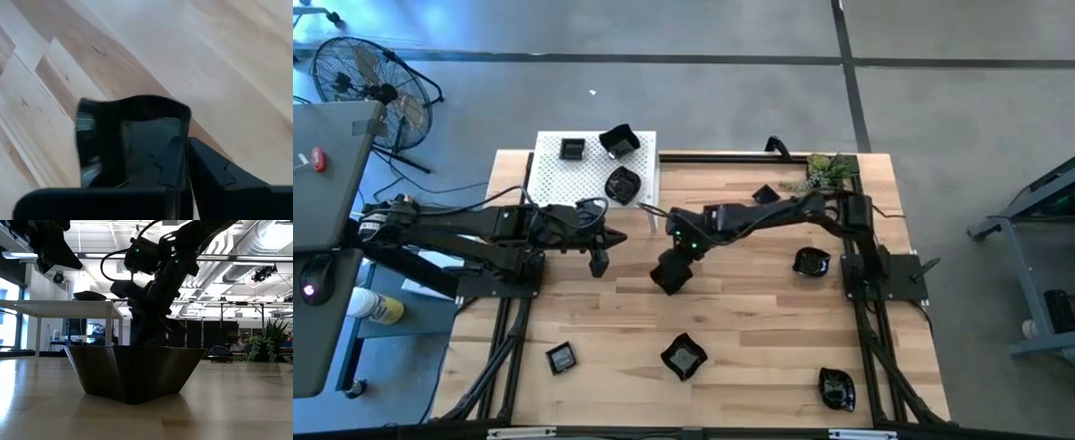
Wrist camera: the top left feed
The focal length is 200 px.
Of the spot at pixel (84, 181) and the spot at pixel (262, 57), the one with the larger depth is the spot at pixel (84, 181).
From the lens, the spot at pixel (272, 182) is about 12 cm away.
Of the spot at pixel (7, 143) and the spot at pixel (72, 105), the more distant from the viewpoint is the spot at pixel (7, 143).
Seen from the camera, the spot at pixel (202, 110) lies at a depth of 14 cm.
